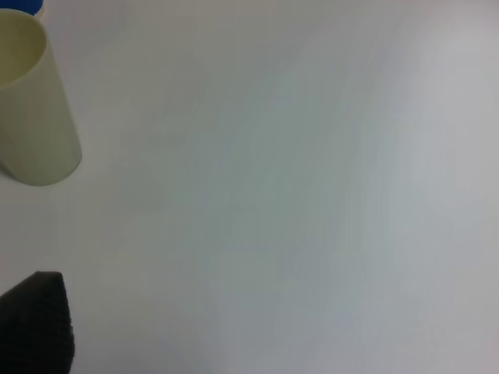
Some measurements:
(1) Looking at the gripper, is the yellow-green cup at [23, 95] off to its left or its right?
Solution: Left.
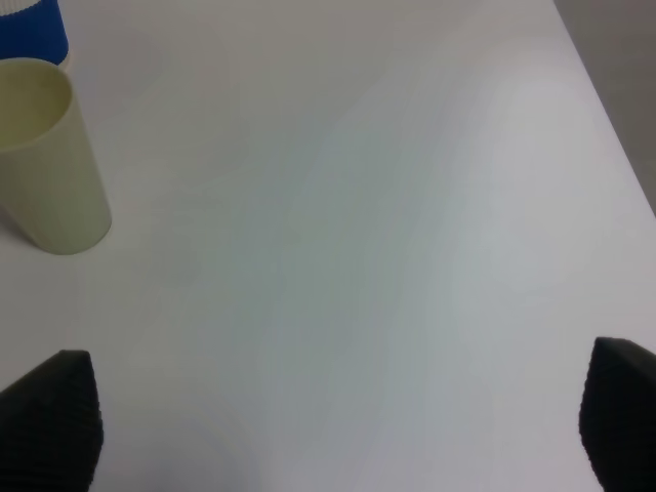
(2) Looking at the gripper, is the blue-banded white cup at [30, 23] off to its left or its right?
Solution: Left.
